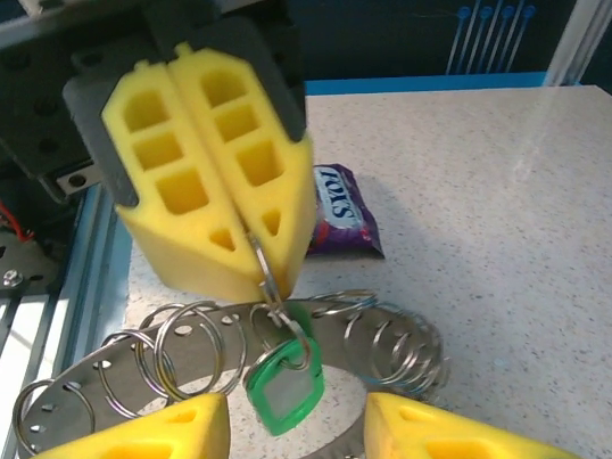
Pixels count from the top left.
**Question:** Give the lateral move that would center the gripper on the green key seen at (284, 385). Use metres.
**Answer:** left: 0.003m

**Question:** Would moving the gripper 0.029m in its pointing direction leave it still before the green key seen at (284, 385)? Answer yes or no.
**Answer:** no

